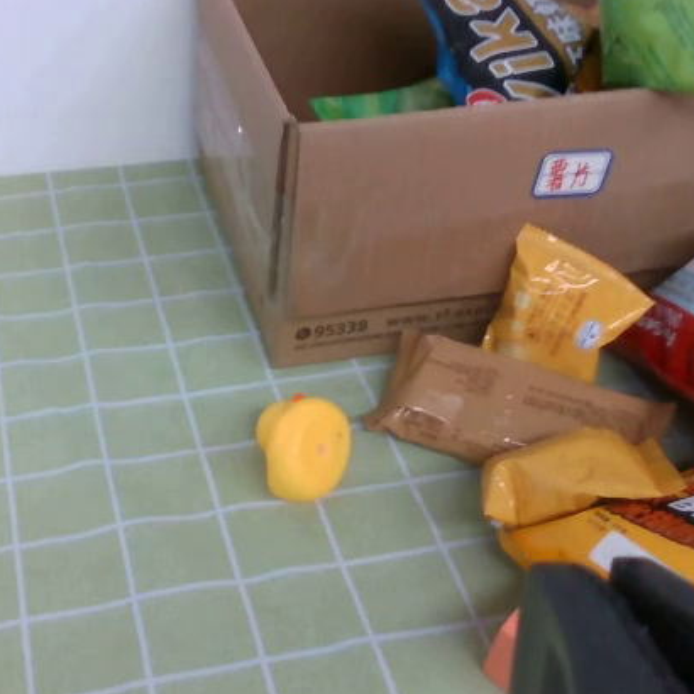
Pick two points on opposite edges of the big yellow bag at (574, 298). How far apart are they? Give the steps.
Physical size: about 5.7 cm
Edge pixels: (552, 367), (589, 257)
Size in pixels = sqrt((589 - 552)^2 + (367 - 257)^2) = 116 px
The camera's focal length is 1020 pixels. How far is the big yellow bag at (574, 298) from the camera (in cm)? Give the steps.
Distance = focal length * physical size / size in pixels = 1020 * 5.7 / 116 = 50.1 cm
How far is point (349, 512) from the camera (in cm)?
48.7
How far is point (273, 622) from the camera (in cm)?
44.3
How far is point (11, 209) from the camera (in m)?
0.66
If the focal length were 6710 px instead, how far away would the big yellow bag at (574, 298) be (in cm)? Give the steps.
Distance = focal length * physical size / size in pixels = 6710 * 5.7 / 116 = 329.7 cm
